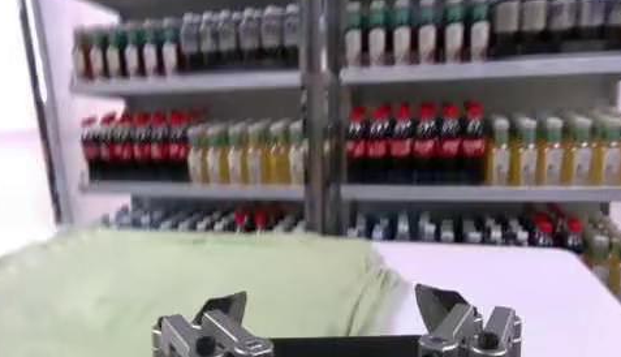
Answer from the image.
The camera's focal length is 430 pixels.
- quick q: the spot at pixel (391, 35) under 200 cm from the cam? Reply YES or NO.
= YES.
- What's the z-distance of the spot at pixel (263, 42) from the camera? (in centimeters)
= 98.8
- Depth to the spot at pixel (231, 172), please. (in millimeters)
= 1011
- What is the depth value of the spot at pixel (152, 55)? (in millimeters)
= 1064
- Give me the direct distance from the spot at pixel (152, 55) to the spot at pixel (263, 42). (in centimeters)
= 28.4
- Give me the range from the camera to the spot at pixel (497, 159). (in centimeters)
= 88.4
